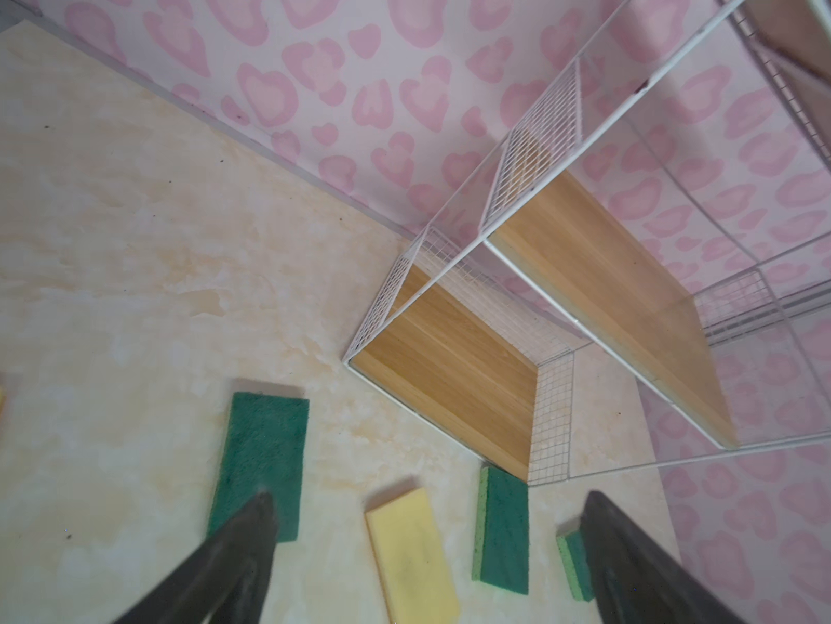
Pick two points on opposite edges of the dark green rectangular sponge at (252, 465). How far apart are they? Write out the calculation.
Real span ≈ 6.6 cm
Endpoints: (221, 462), (301, 471)
Apparent span = √((301 − 221)² + (471 − 462)²) = 81 px
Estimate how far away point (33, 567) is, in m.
0.226
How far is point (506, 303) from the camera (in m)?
0.647
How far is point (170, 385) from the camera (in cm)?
30.8
